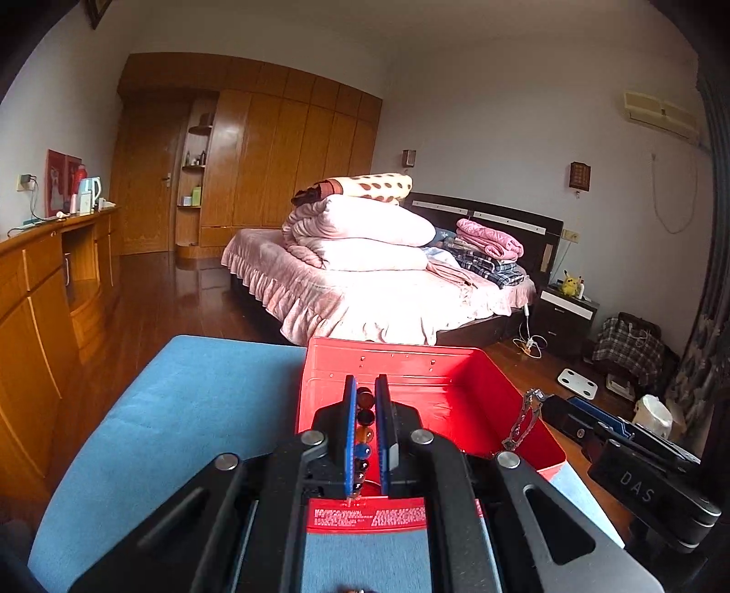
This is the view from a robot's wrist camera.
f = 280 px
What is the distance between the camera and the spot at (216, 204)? Roughly 2.74 m
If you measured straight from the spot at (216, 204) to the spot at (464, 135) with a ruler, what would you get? Roughly 2.92 m
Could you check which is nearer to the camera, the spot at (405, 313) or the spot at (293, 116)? The spot at (405, 313)
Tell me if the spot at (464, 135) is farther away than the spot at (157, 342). Yes
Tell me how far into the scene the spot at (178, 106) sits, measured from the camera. Roughly 2.22 m
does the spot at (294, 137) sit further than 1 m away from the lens Yes
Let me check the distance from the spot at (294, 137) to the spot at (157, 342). Roughly 2.91 m
